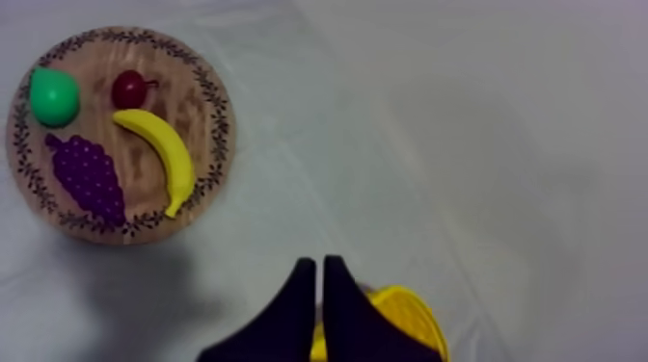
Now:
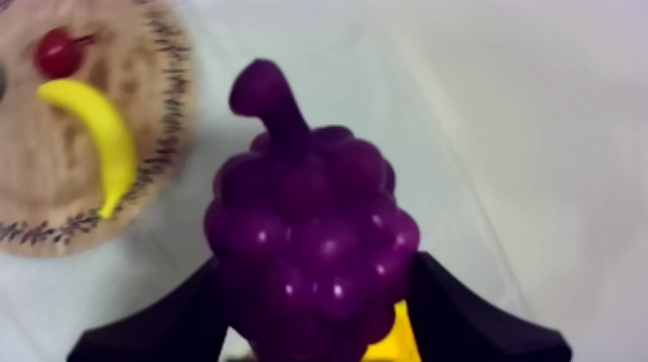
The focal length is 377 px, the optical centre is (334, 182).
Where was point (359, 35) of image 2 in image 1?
[345, 101]
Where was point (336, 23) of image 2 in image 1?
[328, 91]
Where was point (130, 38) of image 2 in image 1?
[183, 88]
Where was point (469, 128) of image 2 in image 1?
[428, 169]
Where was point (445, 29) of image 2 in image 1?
[409, 95]
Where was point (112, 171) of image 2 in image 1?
[178, 180]
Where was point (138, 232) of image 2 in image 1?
[189, 233]
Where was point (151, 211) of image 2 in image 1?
[200, 217]
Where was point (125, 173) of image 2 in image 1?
[189, 182]
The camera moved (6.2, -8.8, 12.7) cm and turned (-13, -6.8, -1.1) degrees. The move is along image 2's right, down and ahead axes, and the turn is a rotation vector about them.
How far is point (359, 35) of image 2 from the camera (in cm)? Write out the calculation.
In image 1: (345, 101)
Lens distortion: too large to triangulate
Depth ≈ 44.3 cm
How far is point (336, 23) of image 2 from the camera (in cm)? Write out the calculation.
In image 1: (328, 91)
Lens distortion: too large to triangulate
Depth ≈ 43.1 cm
